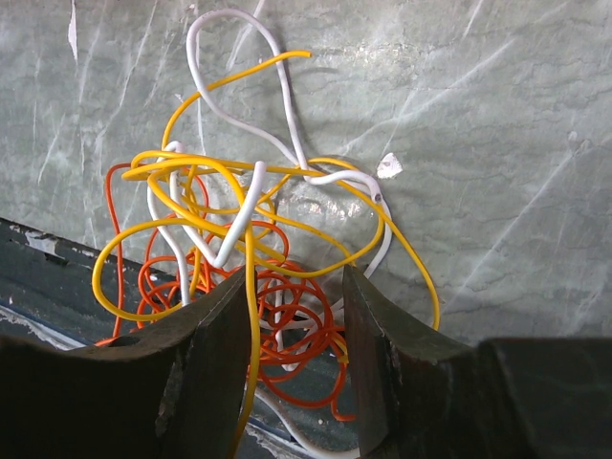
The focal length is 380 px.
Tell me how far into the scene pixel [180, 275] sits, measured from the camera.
approximately 17.5 centimetres
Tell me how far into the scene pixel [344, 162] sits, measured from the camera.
approximately 14.7 centimetres
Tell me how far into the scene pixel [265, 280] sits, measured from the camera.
approximately 16.5 centimetres
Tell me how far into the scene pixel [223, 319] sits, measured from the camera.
approximately 9.6 centimetres
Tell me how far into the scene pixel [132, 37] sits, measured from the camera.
approximately 17.7 centimetres
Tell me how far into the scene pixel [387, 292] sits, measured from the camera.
approximately 15.2 centimetres
